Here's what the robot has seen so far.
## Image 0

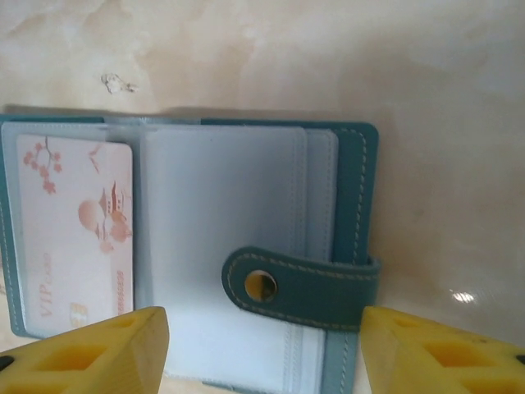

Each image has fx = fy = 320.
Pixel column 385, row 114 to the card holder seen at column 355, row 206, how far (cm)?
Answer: 2.9 centimeters
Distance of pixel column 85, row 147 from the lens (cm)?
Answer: 12.1 centimeters
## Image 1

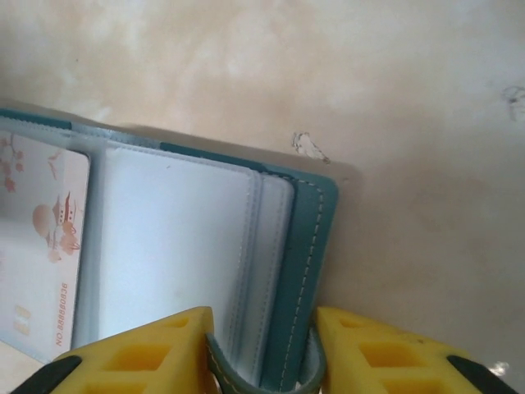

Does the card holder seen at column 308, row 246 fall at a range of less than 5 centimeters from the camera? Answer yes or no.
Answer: No
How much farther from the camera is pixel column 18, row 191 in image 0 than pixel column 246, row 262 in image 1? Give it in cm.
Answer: 4.1 centimeters
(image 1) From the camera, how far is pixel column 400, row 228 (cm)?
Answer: 8.5 centimeters
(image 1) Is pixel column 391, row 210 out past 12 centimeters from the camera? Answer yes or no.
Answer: No
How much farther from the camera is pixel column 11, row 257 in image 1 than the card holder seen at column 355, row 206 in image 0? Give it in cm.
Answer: 3.1 centimeters
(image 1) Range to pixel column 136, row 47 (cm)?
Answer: 10.9 centimeters
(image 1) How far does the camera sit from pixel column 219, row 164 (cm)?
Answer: 9.4 centimeters
